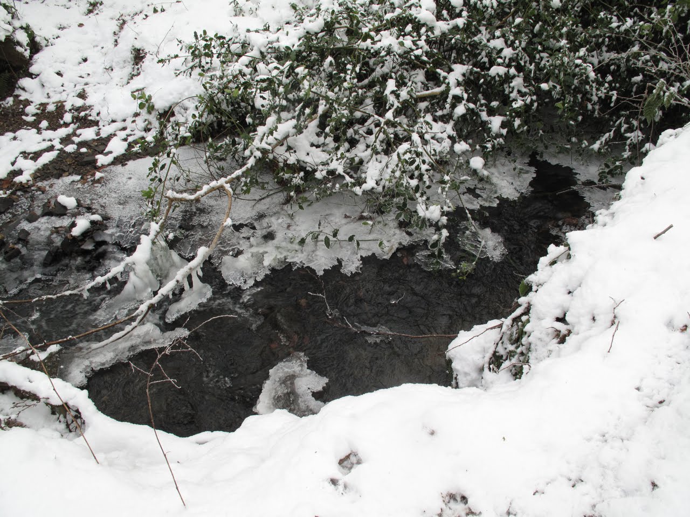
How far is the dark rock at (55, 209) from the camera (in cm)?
437.1
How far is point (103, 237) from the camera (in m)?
4.191
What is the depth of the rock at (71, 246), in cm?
409.4
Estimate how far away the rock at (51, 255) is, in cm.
403.1
